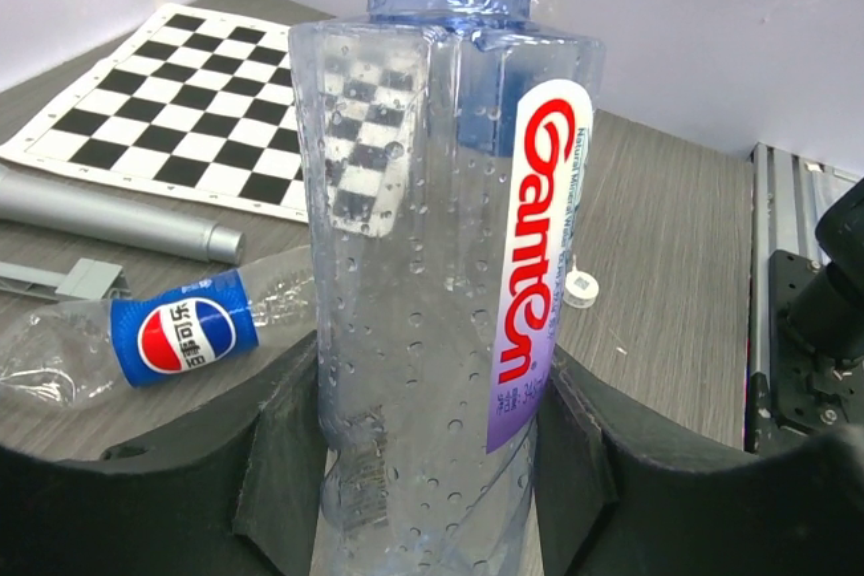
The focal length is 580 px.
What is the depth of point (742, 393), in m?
0.428
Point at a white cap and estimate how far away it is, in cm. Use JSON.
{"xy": [583, 288], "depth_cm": 46.2}
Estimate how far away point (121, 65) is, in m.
0.594
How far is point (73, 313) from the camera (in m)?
0.324
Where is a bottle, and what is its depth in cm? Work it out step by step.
Position in the image: (82, 351)
Endpoints: (120, 301), (140, 386)
Span in pixels = √((140 - 120)² + (386 - 301)²) = 87 px
True span ≈ 5.1 cm
Distance from the camera = focal length × true span / span in pixels = 580 × 5.1 / 87 = 34.0 cm
